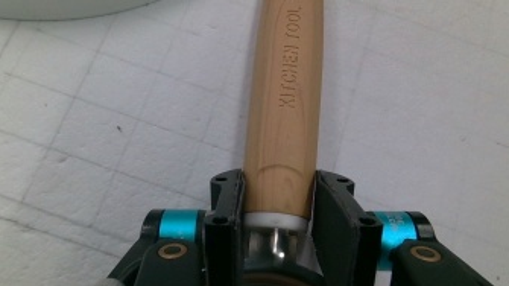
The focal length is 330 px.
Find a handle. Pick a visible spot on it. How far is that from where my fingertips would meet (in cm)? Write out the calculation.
Where the fingertips would meet: pixel (275, 204), depth ≈ 11.4 cm
Handle: pixel (283, 107), depth ≈ 8.9 cm
Ahead = object depth − fingertip depth = 8.9 − 11.4 = -2.5 cm
Right of the fingertips ≈ 0.0 cm
Down from the fingertips ≈ -2.8 cm
Total distance = √(ahead² + right² + down²) = √((-2.5)² + 0.0² + (-2.8)²) = 3.8 cm
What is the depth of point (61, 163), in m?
0.11
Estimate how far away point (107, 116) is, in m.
0.12
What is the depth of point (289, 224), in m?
0.09
